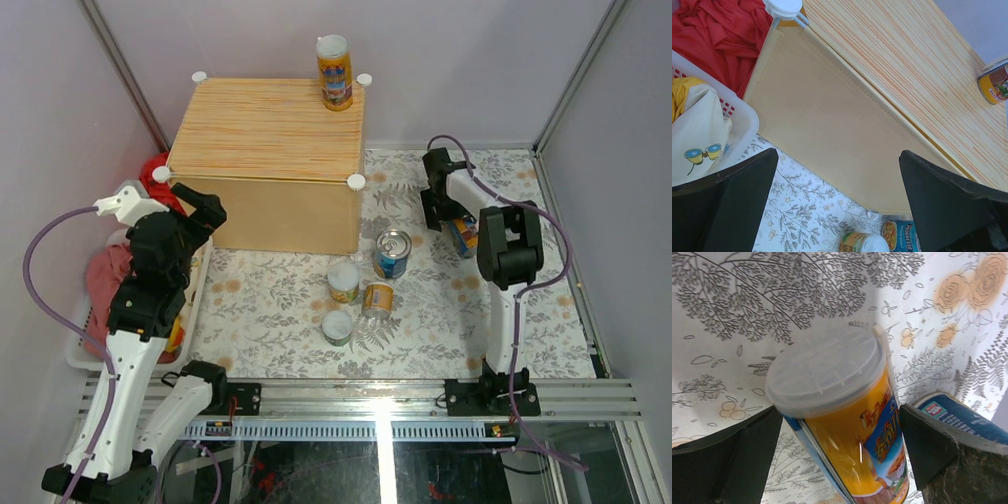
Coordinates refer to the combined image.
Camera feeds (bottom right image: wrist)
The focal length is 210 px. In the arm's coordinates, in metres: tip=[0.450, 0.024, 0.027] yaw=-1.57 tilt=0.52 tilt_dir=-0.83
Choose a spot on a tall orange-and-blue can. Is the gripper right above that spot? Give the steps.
Tall orange-and-blue can: pixel (845, 425)
Where the gripper would land: (841, 406)
Gap right in the picture: about -0.013 m
Gap up in the picture: about 0.017 m (measured parallel to the ground, though from here the point appears below the landing spot)
Picture right, in the arm's axes = (cos(yaw), sin(yaw)) = (cos(-1.57), sin(-1.57)) = (0.001, -1.000)
Picture up, in the arm's axes = (-sin(yaw), cos(yaw)) = (1.000, 0.001)
Move = gap right * picture right + gap up * picture up = -0.013 * (0.001, -1.000) + 0.017 * (1.000, 0.001) = (0.017, 0.013) m
Target = tip + move = (0.450, 0.024) + (0.017, 0.013) = (0.467, 0.037) m
Distance to move = sqrt(0.017^2 + 0.013^2) = 0.021 m
Lined up (within 0.02 m)? 0.021 >= 0.02, so no
